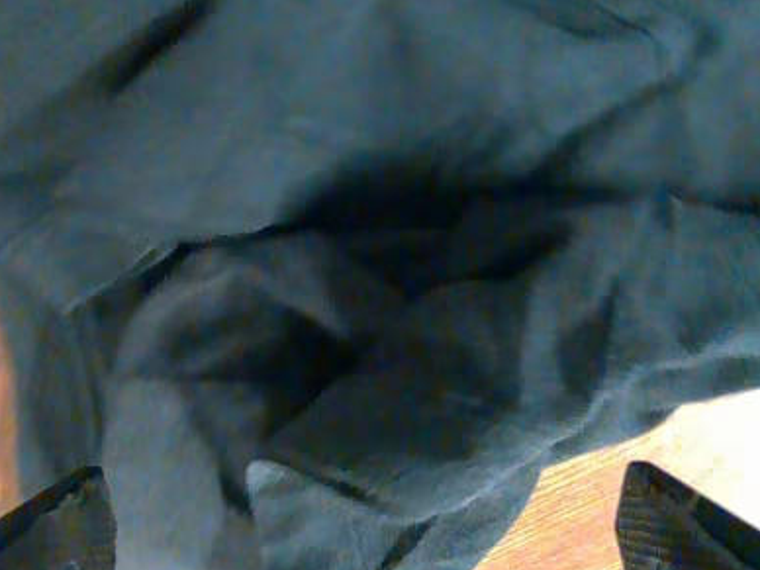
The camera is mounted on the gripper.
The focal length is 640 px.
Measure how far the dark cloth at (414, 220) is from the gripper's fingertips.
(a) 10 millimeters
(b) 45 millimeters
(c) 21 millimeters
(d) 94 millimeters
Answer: d
